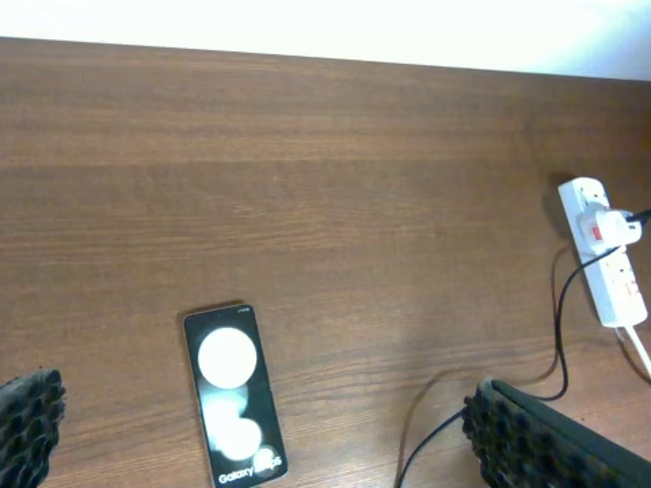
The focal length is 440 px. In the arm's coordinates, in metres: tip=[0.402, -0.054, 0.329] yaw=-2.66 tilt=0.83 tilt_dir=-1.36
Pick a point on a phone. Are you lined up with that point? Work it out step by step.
Phone: at (224, 344)
Where the gripper would land, going straight down: (170, 396)
Gap right in the image ≈ 0.047 m
Gap up in the image ≈ 0.047 m
Image right, in the arm's axes = (cos(yaw), sin(yaw)) = (cos(-2.66), sin(-2.66)) = (-0.886, -0.463)
Image up, in the arm's axes = (-sin(yaw), cos(yaw)) = (0.463, -0.886)
Move = gap right · image right + gap up · image up = 0.047 · (-0.886, -0.463) + 0.047 · (0.463, -0.886) = (-0.020, -0.063) m
Target = tip + move = (0.402, -0.054) + (-0.020, -0.063) = (0.382, -0.117) m
Distance to move = √((-0.020)² + (-0.063)²) = 0.066 m
Lined up (within 0.02 m)? 0.066 ≥ 0.02, so no
